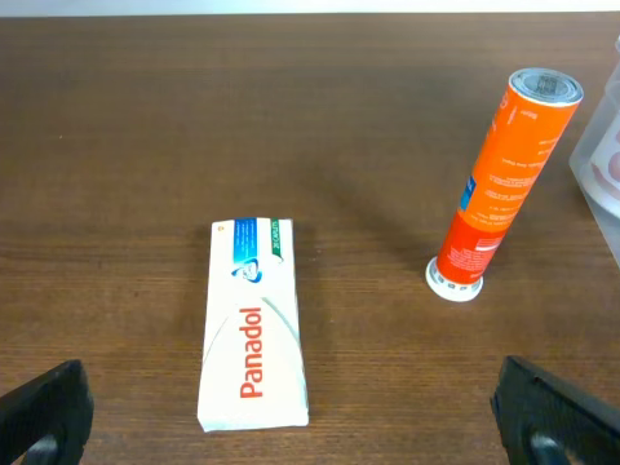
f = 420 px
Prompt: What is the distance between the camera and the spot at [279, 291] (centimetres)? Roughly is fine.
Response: 23 cm or so.

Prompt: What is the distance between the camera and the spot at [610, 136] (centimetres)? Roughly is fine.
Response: 29 cm or so.

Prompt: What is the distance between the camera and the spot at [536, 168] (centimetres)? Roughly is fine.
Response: 19 cm or so.

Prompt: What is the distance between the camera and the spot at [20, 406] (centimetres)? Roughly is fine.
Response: 7 cm or so.

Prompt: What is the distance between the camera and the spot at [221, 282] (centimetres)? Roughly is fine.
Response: 23 cm or so.

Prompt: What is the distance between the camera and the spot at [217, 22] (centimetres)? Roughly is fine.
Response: 54 cm or so.

